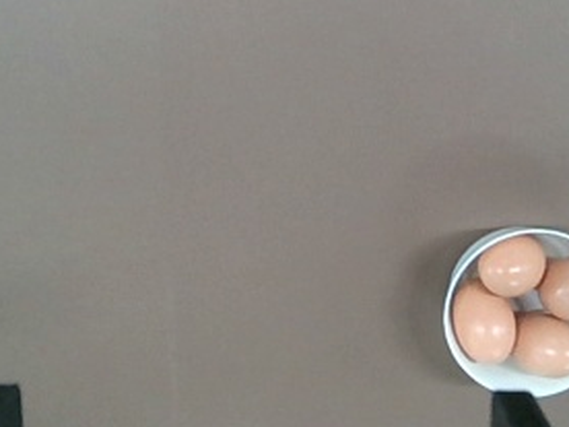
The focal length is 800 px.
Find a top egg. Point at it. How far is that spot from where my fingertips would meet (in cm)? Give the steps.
Where the fingertips would meet: pixel (263, 407), depth ≈ 16.4 cm
Top egg: pixel (510, 267), depth ≈ 52.0 cm
Forward = object depth - fingertip depth = 52.0 - 16.4 = 35.6 cm
Right of the fingertips ≈ 13.7 cm
Down from the fingertips ≈ 3.8 cm
Total distance = √(forward² + right² + down²) = √(35.6² + 13.7² + 3.8²) = 38.3 cm
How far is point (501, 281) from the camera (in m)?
0.519
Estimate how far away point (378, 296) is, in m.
0.569
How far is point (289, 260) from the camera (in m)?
0.565
